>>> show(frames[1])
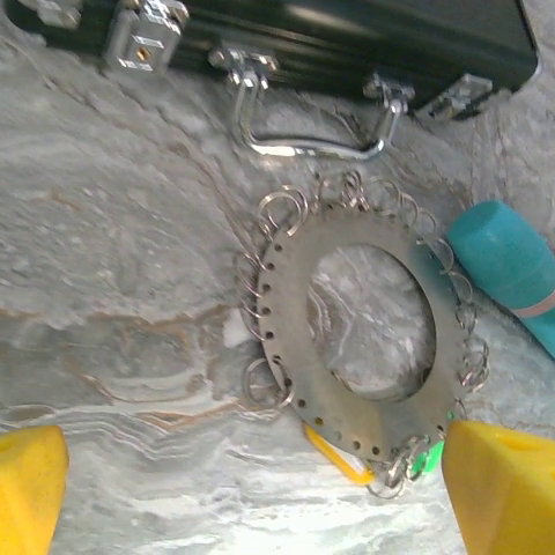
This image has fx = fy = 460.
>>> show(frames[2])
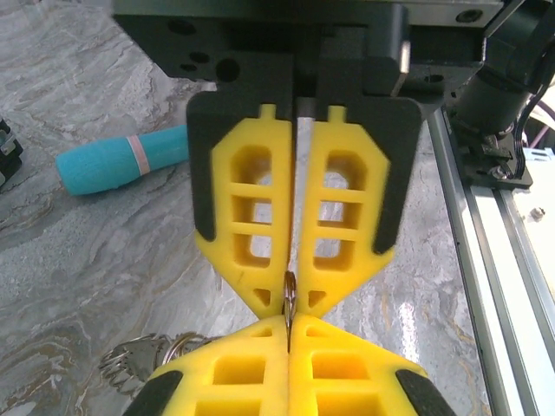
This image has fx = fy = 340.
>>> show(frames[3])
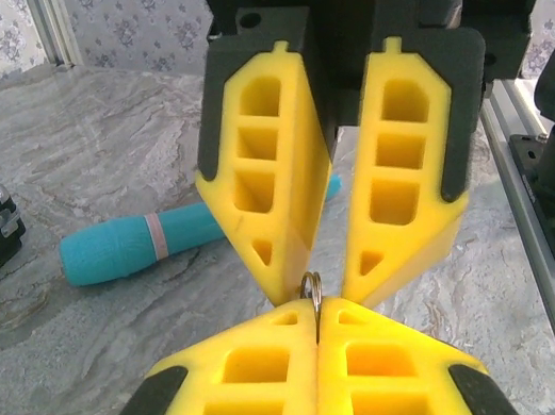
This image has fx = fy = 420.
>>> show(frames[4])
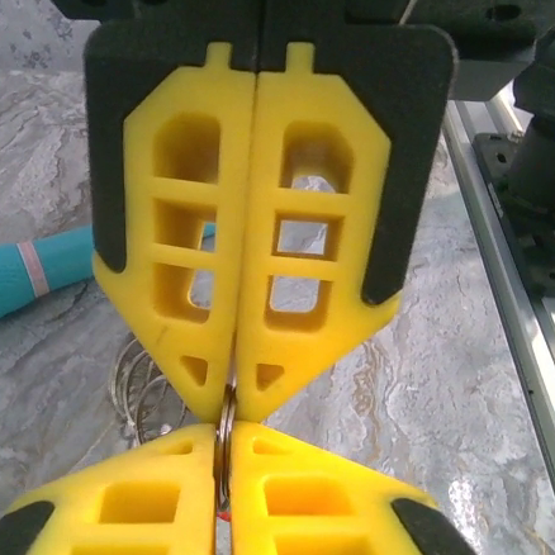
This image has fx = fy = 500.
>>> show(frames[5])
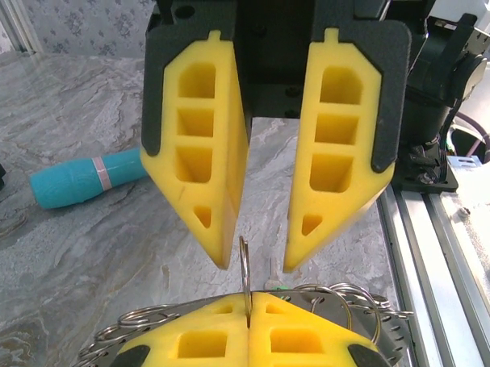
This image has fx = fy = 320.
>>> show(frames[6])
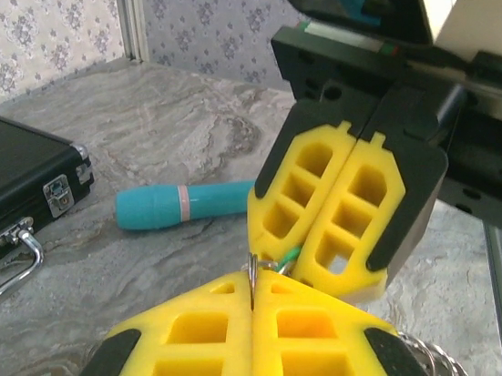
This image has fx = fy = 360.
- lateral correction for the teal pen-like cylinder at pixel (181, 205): Left
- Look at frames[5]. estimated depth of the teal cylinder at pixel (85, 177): 0.32m
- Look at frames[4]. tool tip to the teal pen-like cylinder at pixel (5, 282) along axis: 0.20m
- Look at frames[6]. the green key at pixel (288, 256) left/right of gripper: Right
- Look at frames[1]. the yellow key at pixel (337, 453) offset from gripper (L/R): Right: 0.04m
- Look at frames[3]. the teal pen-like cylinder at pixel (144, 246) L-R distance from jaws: Left: 0.13m
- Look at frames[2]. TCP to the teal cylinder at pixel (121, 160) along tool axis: 0.22m
